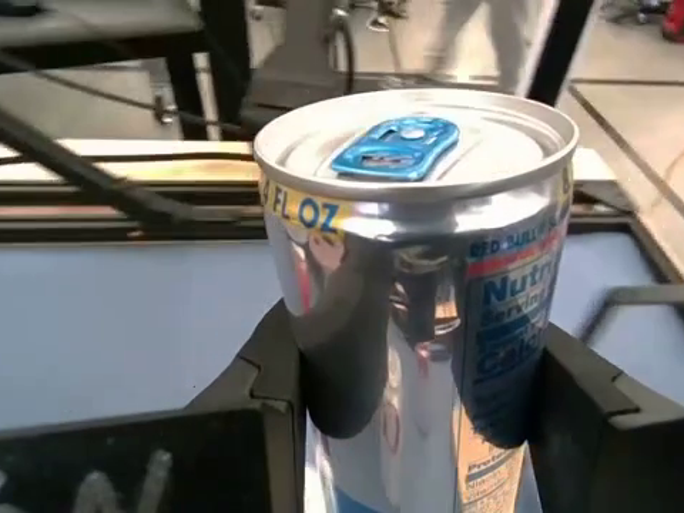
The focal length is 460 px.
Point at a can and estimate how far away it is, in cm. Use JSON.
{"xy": [416, 175], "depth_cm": 7.4}
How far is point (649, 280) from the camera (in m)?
0.49
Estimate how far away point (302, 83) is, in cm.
40.1
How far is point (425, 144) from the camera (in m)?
0.08
